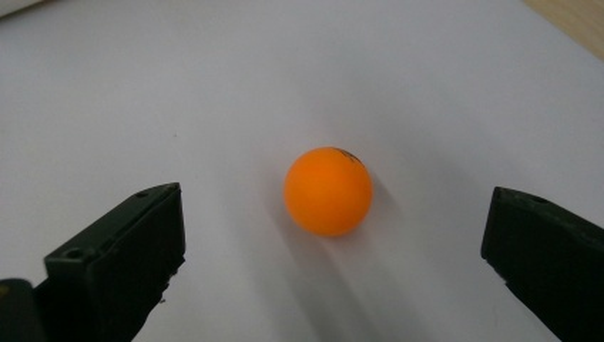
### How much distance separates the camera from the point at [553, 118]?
~175 mm.

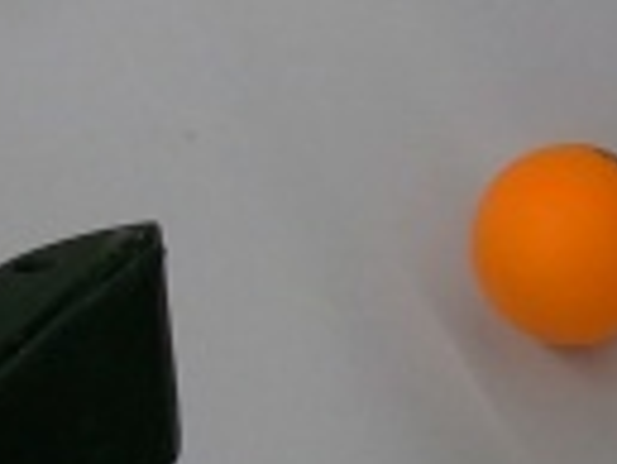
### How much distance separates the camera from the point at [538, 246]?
~189 mm.

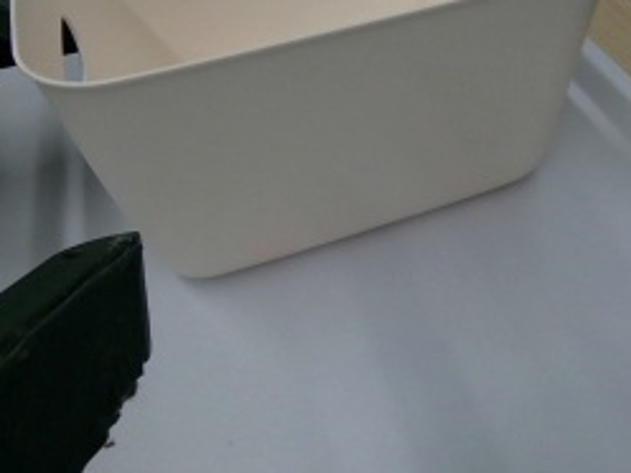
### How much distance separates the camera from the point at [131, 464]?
~267 mm.

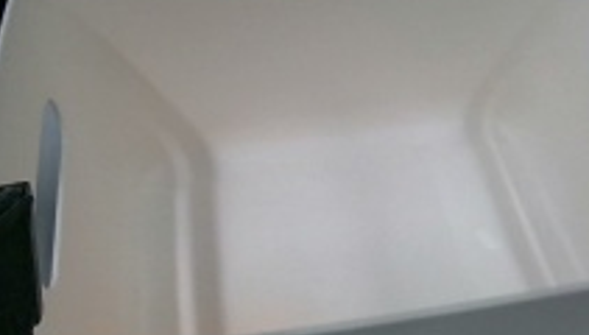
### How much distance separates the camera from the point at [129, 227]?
~309 mm.

